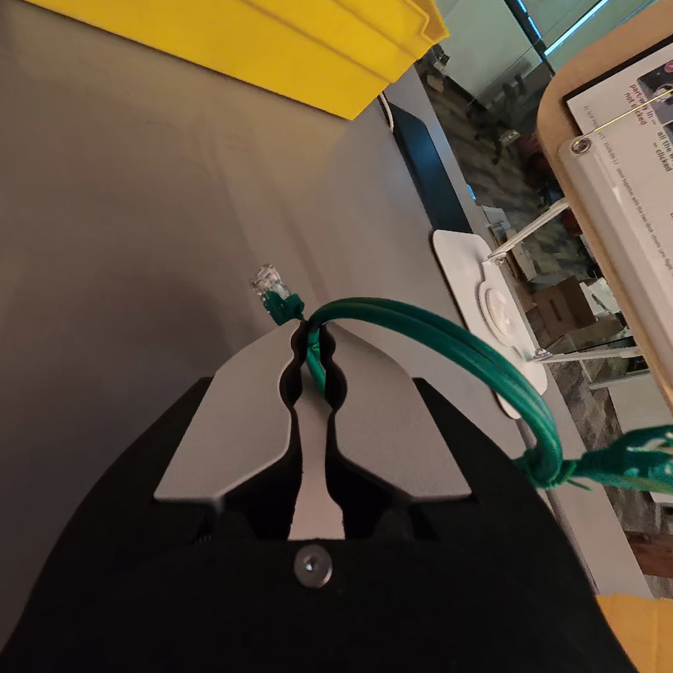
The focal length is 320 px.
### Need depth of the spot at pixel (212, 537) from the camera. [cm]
The camera is 5.7 cm from the spot at pixel (212, 537).

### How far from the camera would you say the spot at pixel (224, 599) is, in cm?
I'd estimate 4.5 cm.

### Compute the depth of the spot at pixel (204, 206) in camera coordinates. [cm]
Somewhere near 18.6 cm.

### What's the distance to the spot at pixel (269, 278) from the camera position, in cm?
Roughly 13.9 cm.

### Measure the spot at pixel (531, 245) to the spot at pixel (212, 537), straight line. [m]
I'd say 4.552 m.

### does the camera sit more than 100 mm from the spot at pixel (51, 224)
Yes.

